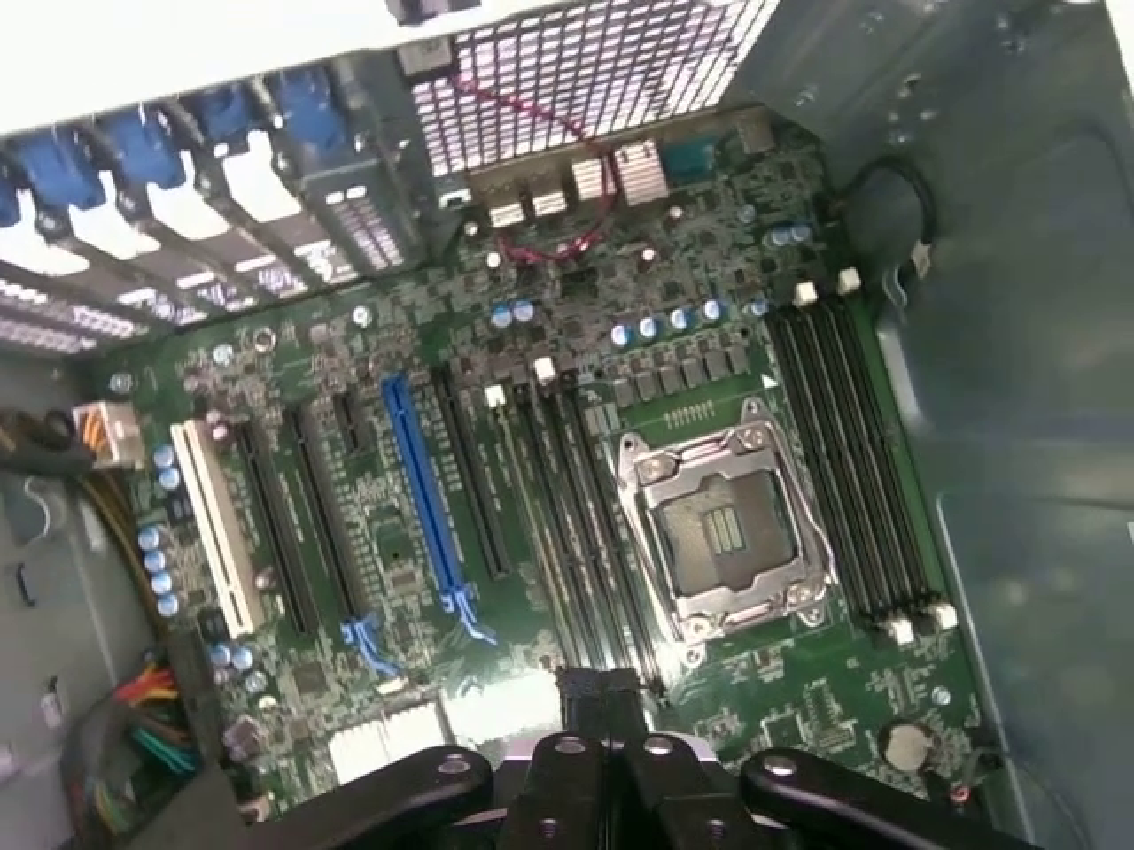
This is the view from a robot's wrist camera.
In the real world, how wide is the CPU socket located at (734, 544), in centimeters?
Approximately 7.5 cm.

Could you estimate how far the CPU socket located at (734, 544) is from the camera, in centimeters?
It's 29.9 cm away.

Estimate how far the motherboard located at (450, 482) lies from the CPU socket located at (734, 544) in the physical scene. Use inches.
Looks like 4.9 in.

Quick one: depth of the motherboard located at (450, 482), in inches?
11.5 in, roughly.

